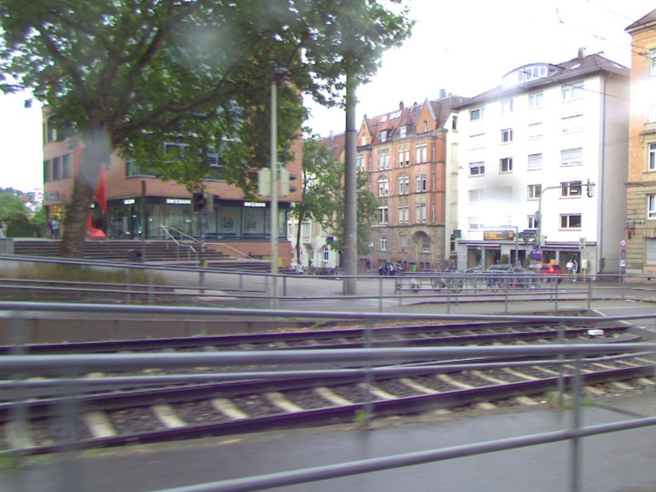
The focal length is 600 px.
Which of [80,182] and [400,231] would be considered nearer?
[80,182]

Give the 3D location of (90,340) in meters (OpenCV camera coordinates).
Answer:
(-3.55, 1.38, 9.37)

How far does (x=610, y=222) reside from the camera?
5063 centimetres

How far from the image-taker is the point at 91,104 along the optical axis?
1740 centimetres

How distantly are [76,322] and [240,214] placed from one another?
36369 mm

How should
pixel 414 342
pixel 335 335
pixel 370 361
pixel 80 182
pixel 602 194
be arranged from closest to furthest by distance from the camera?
1. pixel 370 361
2. pixel 414 342
3. pixel 335 335
4. pixel 80 182
5. pixel 602 194

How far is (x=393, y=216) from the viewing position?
7448cm

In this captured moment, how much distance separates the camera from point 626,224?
46.1 meters

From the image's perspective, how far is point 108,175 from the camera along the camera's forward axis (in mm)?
43833

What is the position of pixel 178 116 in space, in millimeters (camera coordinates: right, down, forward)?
(-5488, -4587, 22917)

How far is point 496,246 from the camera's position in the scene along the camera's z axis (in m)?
66.6

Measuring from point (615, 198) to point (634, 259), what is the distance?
7108 mm

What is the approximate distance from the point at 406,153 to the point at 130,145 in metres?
51.2

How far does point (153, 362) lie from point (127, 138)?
16.4 meters

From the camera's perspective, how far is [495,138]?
5932 centimetres

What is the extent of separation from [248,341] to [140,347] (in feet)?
5.70

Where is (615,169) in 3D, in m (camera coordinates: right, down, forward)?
(25.41, -6.49, 50.95)

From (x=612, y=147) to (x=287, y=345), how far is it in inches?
1952

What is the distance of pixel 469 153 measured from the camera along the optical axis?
6267 cm

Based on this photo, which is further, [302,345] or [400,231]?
[400,231]

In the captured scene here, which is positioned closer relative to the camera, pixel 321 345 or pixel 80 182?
pixel 321 345

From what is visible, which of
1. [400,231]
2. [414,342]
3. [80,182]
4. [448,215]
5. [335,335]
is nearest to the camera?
[414,342]

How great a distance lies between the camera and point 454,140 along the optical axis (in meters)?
68.1
